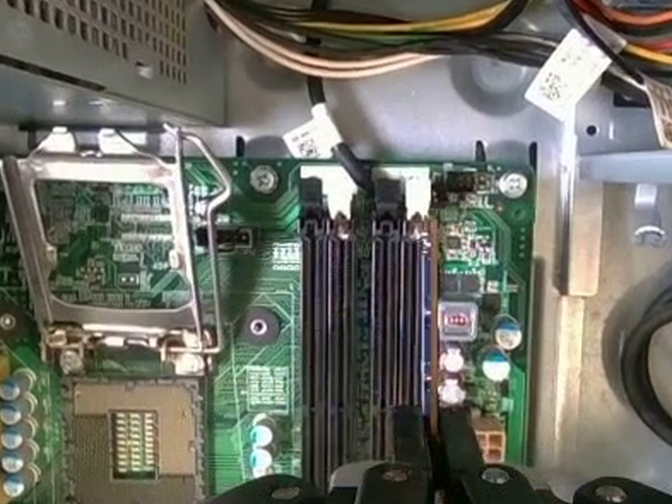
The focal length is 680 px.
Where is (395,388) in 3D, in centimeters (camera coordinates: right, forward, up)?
(1.8, 19.7, -4.0)

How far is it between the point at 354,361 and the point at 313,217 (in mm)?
44

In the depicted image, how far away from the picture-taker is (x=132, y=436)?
209 mm

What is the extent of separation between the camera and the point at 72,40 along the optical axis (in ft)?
0.34

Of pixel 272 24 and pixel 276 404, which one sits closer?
pixel 272 24

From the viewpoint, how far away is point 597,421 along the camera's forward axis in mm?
216

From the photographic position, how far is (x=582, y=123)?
19.6 centimetres

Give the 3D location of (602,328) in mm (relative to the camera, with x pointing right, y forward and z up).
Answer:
(86, 212, -25)

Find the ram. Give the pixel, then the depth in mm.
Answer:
(421,339), 195 mm

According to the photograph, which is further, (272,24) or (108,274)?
(108,274)

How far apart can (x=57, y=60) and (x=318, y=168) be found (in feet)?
0.33

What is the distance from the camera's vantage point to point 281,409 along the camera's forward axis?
0.676 ft

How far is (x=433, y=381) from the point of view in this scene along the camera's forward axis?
193mm

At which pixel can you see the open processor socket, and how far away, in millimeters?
(118,252), 203 millimeters

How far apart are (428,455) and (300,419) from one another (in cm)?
7.5

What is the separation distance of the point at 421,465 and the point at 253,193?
99 millimetres

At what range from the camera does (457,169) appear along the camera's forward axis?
0.19 metres

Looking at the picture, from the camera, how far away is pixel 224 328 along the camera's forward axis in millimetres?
203
